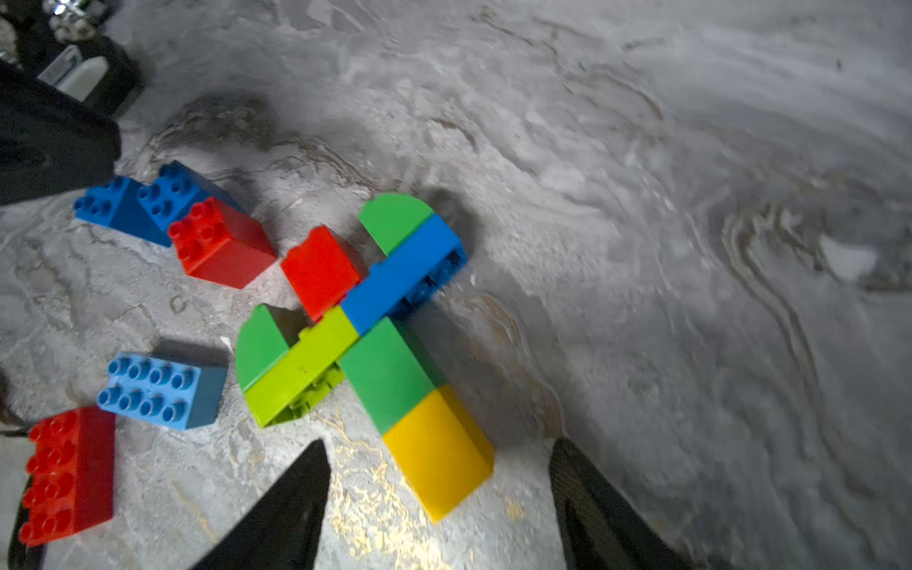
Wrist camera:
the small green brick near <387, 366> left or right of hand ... left
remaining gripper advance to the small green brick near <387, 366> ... 54 mm
